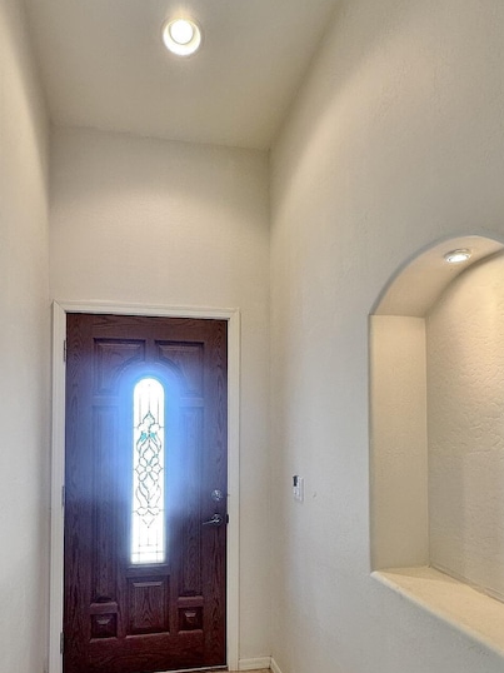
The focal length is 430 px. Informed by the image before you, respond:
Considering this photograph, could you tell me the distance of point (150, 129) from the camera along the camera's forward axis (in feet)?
8.91

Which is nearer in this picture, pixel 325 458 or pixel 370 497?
pixel 370 497

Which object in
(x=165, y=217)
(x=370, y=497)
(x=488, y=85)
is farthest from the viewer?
(x=165, y=217)

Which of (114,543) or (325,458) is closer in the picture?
(325,458)

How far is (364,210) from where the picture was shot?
1.75 meters

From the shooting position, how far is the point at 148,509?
7.66 ft

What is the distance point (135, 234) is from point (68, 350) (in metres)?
0.79

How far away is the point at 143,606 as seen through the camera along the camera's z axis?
2.22 meters

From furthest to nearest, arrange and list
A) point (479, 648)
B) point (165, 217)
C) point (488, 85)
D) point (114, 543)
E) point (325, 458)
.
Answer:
point (165, 217) → point (114, 543) → point (325, 458) → point (488, 85) → point (479, 648)

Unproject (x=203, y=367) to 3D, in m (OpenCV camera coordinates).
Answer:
(-0.30, 0.21, 2.58)

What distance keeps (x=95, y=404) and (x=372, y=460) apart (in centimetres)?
155

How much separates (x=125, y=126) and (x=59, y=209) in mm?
615

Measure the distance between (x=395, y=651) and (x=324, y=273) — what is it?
1.48 m

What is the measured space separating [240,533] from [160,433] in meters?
0.77

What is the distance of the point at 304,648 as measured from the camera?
1922 mm

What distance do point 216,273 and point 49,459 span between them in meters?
1.45

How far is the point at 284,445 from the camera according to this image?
95.0 inches

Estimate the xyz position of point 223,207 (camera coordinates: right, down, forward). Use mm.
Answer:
(-194, -747, 2812)

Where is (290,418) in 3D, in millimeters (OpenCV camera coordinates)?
(202, 466, 2350)

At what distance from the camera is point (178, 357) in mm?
2561

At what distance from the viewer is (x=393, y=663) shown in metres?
1.28

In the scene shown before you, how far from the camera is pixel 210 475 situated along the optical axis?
2.47 metres
